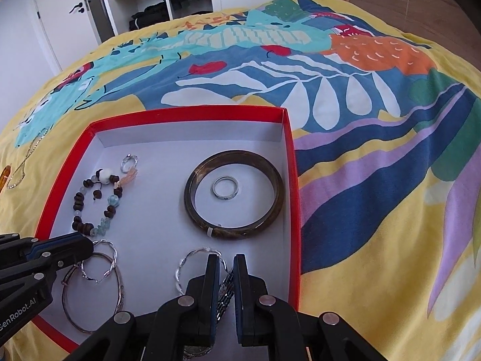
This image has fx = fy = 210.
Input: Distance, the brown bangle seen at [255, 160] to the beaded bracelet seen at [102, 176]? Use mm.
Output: 144 mm.
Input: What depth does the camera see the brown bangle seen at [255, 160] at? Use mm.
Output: 165 mm.
